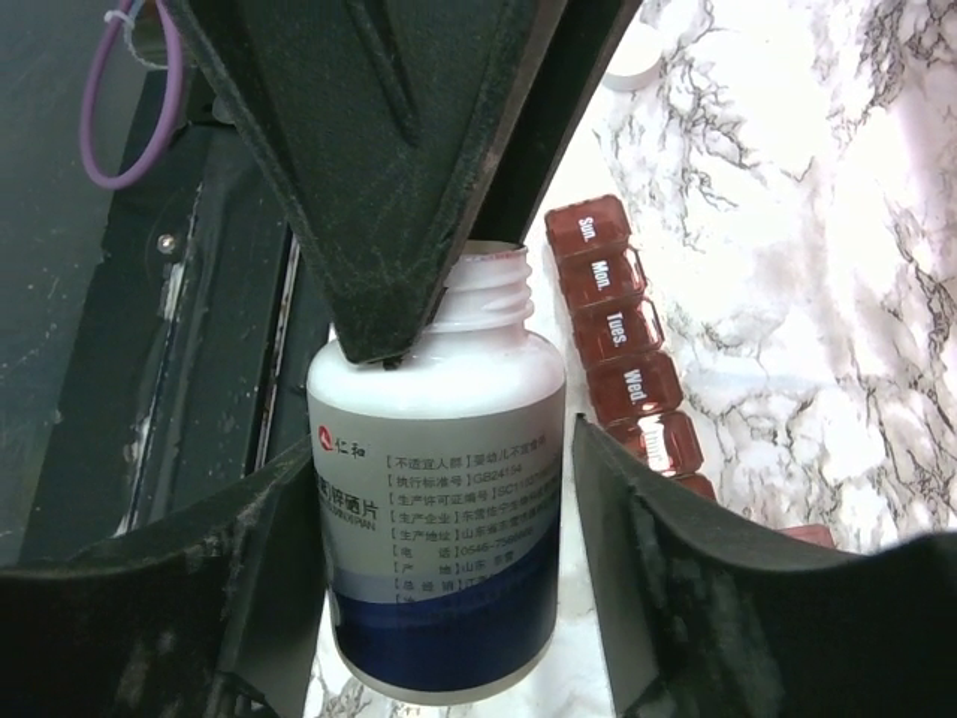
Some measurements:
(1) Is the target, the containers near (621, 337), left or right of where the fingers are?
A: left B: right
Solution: B: right
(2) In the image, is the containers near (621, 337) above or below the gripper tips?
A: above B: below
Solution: A: above
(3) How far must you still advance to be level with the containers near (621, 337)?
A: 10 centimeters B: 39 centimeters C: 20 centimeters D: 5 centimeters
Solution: A: 10 centimeters
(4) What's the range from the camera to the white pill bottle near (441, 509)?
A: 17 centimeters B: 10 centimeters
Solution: B: 10 centimeters
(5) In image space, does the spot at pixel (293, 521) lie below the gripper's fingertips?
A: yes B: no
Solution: A: yes
